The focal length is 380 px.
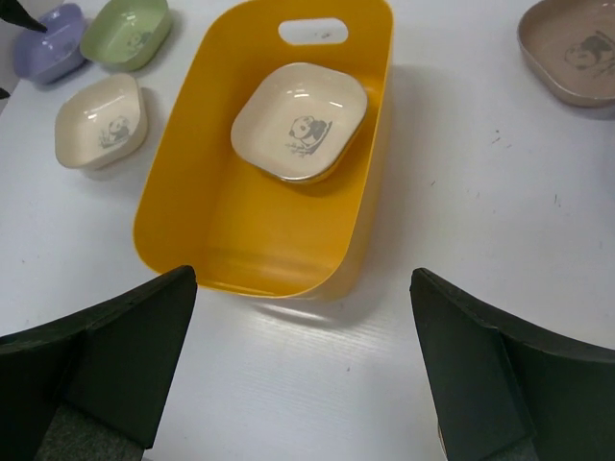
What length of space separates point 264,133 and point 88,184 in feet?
0.940

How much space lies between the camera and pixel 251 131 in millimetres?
443

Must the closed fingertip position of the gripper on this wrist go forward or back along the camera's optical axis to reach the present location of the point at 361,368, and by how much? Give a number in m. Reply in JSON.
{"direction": "forward", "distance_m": 0.209}

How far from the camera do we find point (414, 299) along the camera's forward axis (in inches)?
5.68

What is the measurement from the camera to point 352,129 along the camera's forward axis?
1.346 ft

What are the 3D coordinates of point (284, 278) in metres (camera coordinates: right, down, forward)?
(-0.034, 0.054, 0.408)

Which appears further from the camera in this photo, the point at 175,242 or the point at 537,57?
the point at 537,57

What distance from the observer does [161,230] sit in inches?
14.53

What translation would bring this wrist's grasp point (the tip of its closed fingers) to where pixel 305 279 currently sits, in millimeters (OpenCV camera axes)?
(-6, 35, 252)

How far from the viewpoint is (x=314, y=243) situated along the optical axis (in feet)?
1.353

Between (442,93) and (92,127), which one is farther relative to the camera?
(92,127)

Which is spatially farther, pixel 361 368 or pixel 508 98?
pixel 508 98

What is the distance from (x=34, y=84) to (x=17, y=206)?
25.3 cm

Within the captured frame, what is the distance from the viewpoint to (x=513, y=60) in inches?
16.80

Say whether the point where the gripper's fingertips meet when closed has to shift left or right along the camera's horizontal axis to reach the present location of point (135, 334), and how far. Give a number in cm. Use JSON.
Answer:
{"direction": "left", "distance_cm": 4.3}

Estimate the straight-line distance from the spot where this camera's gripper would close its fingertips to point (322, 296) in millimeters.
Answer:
184

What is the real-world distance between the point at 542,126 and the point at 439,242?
6.55 inches

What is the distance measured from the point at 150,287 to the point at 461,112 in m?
0.402

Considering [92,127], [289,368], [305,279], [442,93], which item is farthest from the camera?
[92,127]

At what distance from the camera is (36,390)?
66 millimetres

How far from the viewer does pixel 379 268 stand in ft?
1.269

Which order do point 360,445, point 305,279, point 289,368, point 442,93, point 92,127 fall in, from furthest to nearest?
point 92,127 → point 442,93 → point 305,279 → point 289,368 → point 360,445

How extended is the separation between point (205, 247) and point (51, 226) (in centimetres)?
27.2

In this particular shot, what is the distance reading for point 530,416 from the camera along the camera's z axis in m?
0.066

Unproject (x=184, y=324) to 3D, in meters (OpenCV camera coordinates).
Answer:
(-0.048, 0.036, 0.138)

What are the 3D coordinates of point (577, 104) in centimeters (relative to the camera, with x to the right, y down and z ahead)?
(26.8, -12.7, 38.3)

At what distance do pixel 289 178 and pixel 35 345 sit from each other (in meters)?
0.339
